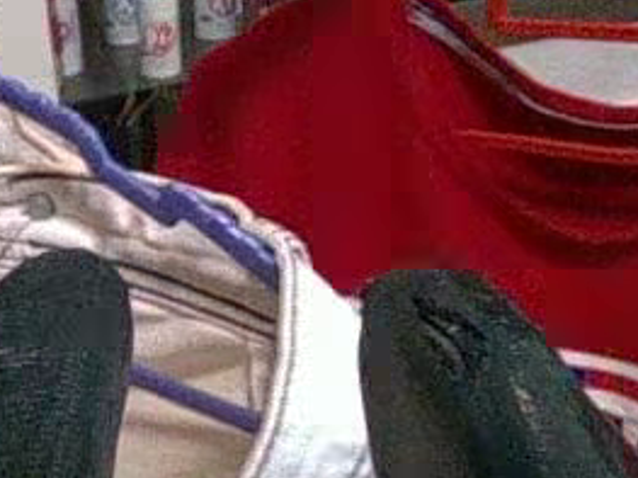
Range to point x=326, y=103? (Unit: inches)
It's roughly 17.0 inches from the lens.
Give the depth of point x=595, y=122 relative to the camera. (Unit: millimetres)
Looks like 412 millimetres.
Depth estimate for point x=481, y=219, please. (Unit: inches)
17.2 inches, roughly.
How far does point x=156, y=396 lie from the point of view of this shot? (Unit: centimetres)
Somewhere near 26.9 centimetres.
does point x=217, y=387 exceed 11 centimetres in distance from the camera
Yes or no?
Yes
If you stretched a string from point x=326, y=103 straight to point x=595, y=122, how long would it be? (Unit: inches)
Close to 4.3 inches.
